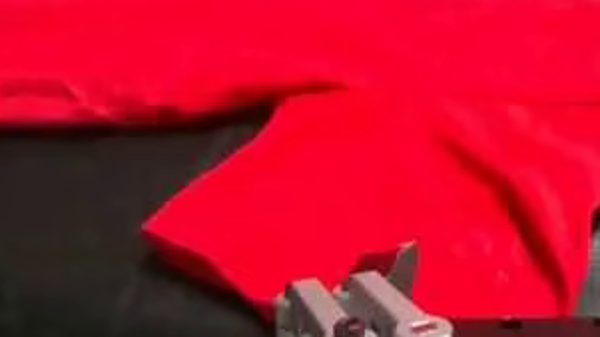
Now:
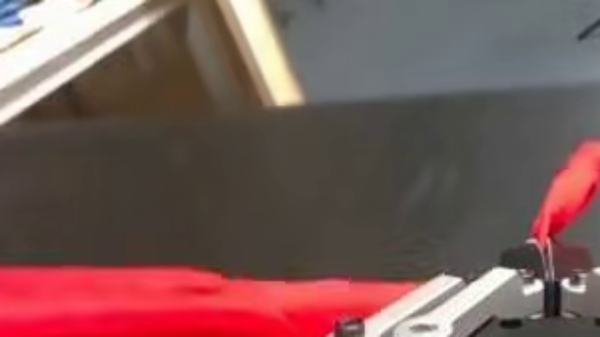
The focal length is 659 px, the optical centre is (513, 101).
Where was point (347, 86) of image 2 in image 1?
out of view
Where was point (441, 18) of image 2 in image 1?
out of view
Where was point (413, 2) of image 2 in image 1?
out of view
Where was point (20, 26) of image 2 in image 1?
out of view
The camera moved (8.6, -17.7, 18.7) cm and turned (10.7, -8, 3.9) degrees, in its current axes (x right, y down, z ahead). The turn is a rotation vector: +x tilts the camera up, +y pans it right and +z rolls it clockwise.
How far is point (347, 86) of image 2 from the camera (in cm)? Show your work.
Same point in image 1: out of view, so can't triangulate
Estimated depth ≈ 246.0 cm
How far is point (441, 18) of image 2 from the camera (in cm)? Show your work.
Same point in image 1: out of view, so can't triangulate
Estimated depth ≈ 283.9 cm
